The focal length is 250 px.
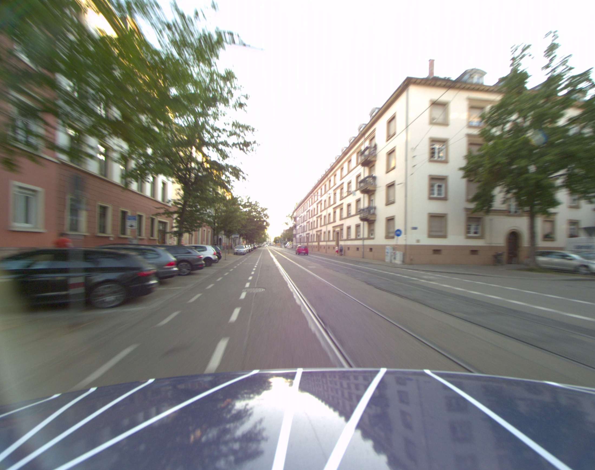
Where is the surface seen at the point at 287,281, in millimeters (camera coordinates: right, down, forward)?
(-405, 2064, 10885)

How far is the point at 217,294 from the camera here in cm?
829

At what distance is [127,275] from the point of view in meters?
6.25

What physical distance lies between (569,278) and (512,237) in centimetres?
934

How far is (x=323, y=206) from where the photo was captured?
51.1 m

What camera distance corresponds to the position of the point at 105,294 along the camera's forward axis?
6.15 meters

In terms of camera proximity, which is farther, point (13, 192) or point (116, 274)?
point (13, 192)

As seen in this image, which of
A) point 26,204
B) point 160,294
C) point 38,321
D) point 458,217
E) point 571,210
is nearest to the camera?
point 38,321

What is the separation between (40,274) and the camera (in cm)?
543

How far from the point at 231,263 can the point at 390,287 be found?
15114 millimetres

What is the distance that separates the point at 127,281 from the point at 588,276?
22.2 meters

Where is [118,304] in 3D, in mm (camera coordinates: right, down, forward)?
(-4334, 1688, 5988)

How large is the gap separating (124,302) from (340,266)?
1460 cm

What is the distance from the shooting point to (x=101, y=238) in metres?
14.8

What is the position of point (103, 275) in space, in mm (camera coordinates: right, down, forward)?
(-4677, 996, 6006)

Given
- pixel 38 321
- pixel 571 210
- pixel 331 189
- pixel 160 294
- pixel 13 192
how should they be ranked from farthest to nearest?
pixel 331 189 > pixel 571 210 > pixel 13 192 > pixel 160 294 > pixel 38 321

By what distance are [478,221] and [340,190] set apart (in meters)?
21.1

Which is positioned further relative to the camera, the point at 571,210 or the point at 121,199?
the point at 571,210

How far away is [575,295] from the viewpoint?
873cm

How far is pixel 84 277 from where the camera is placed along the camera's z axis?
577 centimetres

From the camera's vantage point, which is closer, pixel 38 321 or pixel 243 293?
pixel 38 321

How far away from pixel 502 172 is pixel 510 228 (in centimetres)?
966

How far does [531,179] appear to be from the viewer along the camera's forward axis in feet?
43.7
